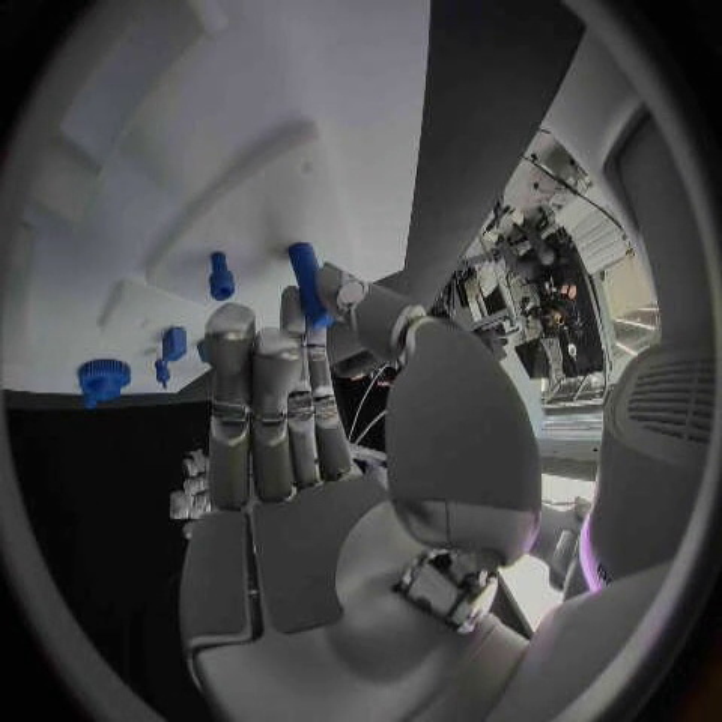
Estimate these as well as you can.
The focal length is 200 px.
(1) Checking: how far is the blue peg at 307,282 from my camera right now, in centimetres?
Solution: Somewhere near 11.0 centimetres.
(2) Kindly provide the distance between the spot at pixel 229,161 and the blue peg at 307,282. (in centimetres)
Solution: Around 6.5 centimetres.
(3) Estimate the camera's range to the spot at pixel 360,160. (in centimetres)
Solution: It's 8.1 centimetres away.
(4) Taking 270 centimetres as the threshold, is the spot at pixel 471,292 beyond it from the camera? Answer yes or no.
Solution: no
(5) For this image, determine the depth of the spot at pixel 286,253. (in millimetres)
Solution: 119 millimetres, roughly.
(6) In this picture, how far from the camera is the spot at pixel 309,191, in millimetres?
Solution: The spot at pixel 309,191 sits about 86 millimetres away.
